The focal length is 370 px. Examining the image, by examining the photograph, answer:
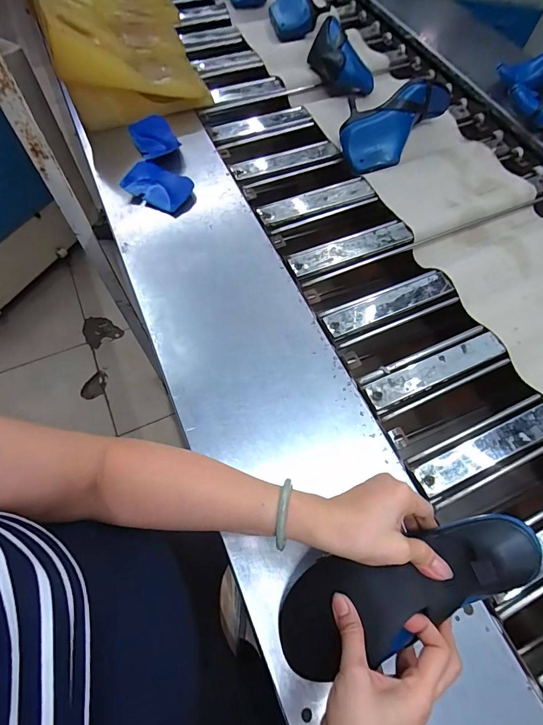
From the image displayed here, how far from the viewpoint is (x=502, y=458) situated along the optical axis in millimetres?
517

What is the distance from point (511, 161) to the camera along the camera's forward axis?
0.840 meters

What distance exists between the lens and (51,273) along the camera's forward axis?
1.538 m

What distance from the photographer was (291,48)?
103.7cm

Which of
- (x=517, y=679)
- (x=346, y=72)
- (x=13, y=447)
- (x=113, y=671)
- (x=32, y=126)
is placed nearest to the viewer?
(x=13, y=447)

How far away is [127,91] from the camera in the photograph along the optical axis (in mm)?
716

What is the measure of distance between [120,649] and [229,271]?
0.482 meters

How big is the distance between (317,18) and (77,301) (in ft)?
4.497

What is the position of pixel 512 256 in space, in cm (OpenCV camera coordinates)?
(45.9, -20.1, 69.7)

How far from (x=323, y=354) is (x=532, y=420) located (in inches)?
12.66

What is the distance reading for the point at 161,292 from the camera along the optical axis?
0.574 m

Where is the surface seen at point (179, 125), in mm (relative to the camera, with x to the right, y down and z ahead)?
(-211, -543, 839)

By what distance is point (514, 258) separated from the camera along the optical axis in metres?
0.696

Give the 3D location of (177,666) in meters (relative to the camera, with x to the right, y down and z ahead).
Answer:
(-0.081, 0.260, 0.313)

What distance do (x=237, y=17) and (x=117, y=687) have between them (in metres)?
1.607

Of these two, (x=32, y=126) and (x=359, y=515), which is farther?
(x=32, y=126)

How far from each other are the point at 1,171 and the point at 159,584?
1.338m

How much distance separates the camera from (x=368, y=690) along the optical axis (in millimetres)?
276

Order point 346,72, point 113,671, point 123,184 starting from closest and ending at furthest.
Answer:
1. point 113,671
2. point 123,184
3. point 346,72

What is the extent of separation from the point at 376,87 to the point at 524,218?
51.3 cm

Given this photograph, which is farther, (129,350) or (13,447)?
(129,350)

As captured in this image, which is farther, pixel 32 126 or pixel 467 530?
pixel 32 126

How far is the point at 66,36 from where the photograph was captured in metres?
0.618
